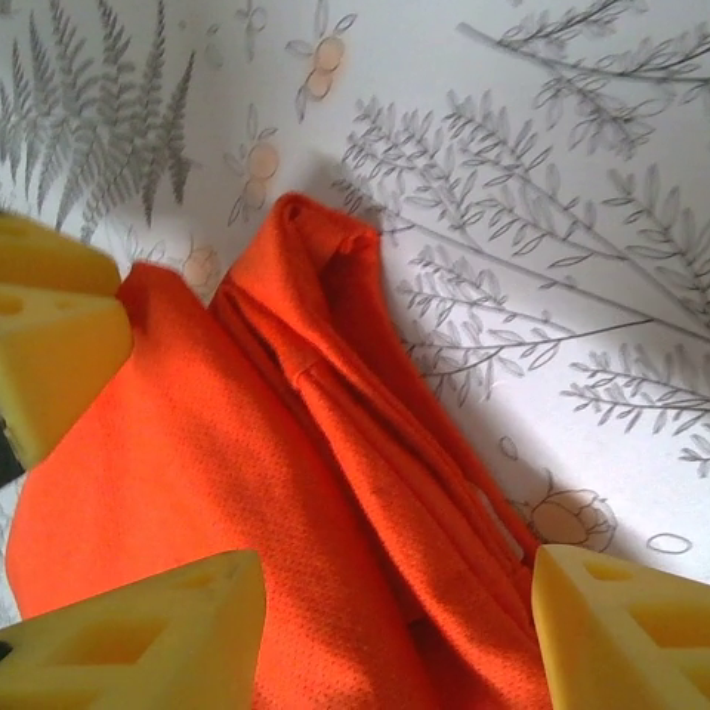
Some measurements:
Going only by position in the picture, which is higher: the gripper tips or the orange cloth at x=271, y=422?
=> the orange cloth at x=271, y=422
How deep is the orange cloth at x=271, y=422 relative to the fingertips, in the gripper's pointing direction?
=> 4.8 centimetres
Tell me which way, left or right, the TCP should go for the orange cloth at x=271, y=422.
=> left
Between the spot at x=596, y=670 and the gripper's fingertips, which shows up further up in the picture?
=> the gripper's fingertips
